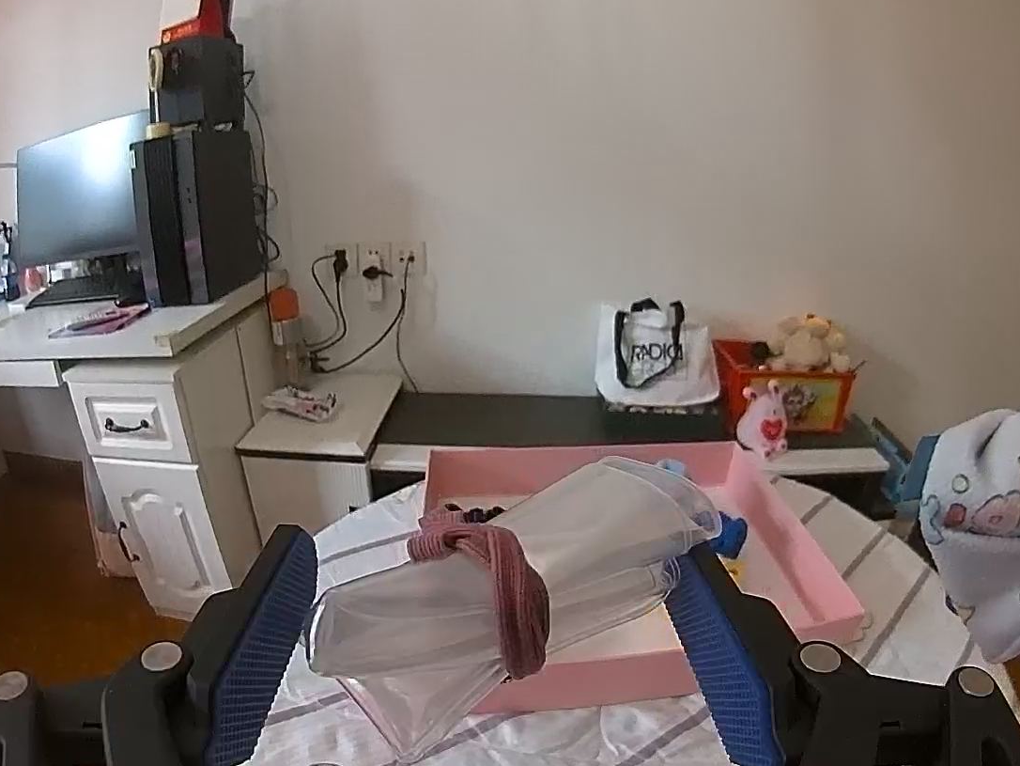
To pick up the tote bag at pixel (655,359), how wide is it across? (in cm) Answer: Around 30.2 centimetres
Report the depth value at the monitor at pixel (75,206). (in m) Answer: Around 1.363 metres
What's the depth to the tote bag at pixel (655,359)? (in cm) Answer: Around 145.1 centimetres
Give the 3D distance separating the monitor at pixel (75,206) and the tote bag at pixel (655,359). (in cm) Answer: Around 169.7 centimetres
